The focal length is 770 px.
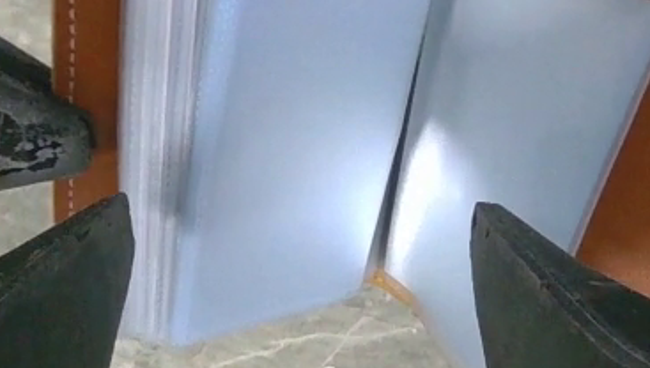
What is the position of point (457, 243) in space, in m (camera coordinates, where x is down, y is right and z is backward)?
(0.013, 0.029, -0.169)

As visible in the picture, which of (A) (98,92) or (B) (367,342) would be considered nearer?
(A) (98,92)

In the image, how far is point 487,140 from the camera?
0.158 metres

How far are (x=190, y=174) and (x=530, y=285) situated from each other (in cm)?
7.4

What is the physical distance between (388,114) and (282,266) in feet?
0.136

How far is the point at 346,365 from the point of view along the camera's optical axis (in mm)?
236

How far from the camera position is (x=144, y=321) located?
170mm

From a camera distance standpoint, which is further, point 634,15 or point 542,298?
point 634,15

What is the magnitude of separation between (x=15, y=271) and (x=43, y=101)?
0.047 meters

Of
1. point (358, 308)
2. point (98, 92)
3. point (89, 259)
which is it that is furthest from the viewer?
point (358, 308)

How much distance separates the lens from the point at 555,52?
0.143m

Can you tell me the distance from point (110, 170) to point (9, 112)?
25mm

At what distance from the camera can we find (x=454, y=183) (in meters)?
0.168

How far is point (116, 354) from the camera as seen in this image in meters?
0.270

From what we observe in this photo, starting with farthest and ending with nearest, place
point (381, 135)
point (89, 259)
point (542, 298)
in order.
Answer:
point (381, 135) → point (89, 259) → point (542, 298)

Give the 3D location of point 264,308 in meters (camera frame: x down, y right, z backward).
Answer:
(0.028, -0.014, -0.178)

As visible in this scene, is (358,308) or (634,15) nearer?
(634,15)

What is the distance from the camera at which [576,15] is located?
0.139 meters

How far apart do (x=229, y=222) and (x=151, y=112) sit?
2.8cm

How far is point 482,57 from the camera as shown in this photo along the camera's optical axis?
0.511ft

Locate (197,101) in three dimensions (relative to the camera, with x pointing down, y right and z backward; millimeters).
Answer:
(-16, -24, -146)

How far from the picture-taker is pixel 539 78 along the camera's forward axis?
0.482 feet

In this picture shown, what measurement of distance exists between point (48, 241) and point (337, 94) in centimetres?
6.7
